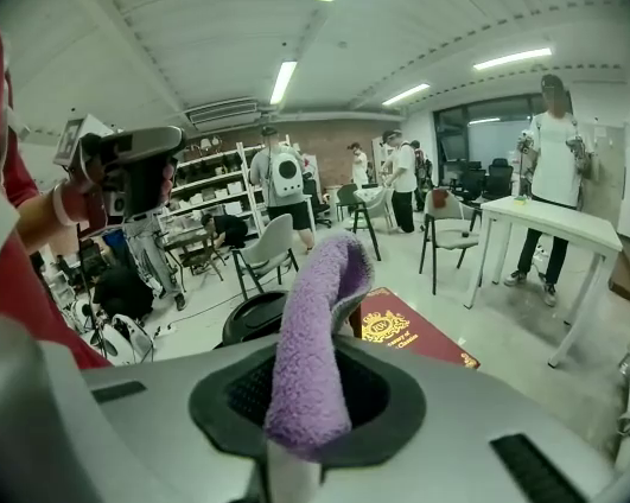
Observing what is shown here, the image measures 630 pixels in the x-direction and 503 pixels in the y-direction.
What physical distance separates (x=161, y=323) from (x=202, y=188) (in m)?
2.923

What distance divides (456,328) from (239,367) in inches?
55.96

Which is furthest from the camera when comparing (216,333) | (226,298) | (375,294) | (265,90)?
(265,90)

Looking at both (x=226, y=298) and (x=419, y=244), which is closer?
(x=226, y=298)

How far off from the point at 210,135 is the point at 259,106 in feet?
4.251

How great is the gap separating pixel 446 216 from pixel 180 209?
4.259 m

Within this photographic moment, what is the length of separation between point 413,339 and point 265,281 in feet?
6.122

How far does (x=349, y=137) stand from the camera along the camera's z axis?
14.261 feet

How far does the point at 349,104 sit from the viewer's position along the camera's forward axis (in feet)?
12.461

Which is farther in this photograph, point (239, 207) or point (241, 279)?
point (239, 207)

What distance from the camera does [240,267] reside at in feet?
4.330

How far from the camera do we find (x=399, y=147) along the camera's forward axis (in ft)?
6.893

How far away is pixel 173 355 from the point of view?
1097mm

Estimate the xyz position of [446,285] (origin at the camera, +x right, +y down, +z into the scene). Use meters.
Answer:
(1.172, 0.305, 1.374)

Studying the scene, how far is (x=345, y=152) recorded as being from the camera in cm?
445.7

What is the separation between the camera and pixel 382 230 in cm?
289.0

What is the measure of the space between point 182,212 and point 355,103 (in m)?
4.762

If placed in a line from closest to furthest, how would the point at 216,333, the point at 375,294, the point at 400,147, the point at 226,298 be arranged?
the point at 375,294
the point at 216,333
the point at 226,298
the point at 400,147

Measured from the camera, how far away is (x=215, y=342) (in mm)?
1228

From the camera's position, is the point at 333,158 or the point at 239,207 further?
the point at 333,158

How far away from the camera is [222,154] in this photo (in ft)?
9.877

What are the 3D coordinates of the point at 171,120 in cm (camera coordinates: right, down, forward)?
(-288.6, -262.6, 249.2)

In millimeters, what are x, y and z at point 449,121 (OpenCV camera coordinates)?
(3600, -3459, 3461)
